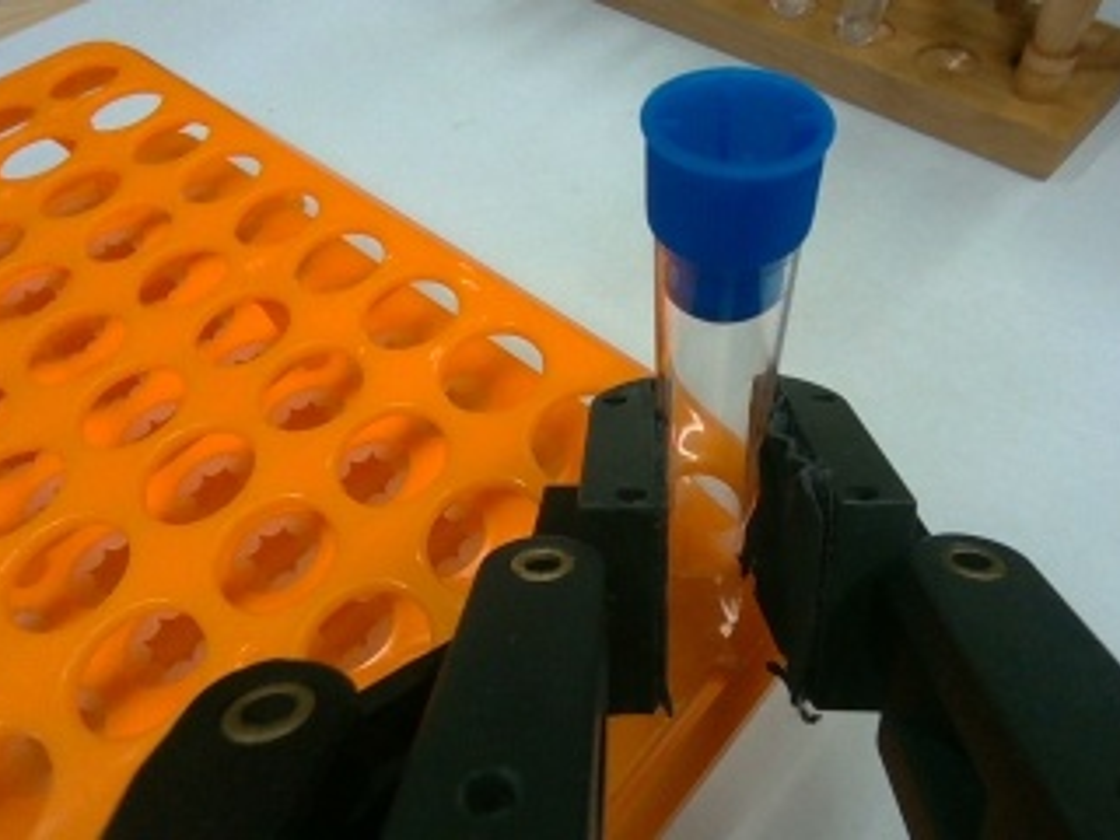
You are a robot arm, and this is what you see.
If the arm reached for the image centre instead of the orange plastic rack at [239, 404], which way would it need to shift to reach the orange plastic rack at [239, 404], left or right?

Left.

Which of the image's two halves, right or left, should you print if you want the blue cap at [736, 124] in the print?

Right.

